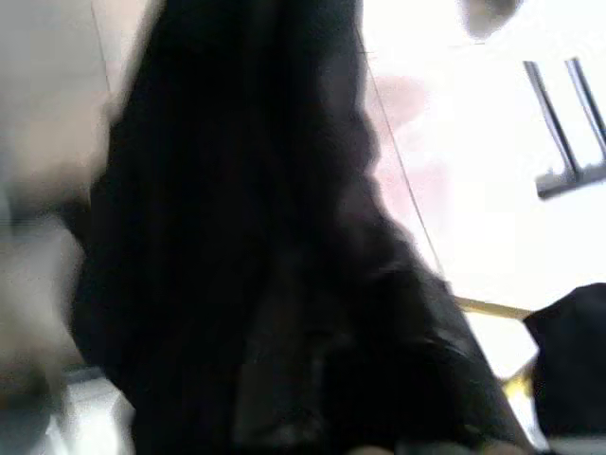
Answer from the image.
* **nearer item, the spot at pixel (269, 421) vs the spot at pixel (96, 38):** The spot at pixel (269, 421)
* **the spot at pixel (96, 38)–the spot at pixel (269, 421) distance:** 90.0cm
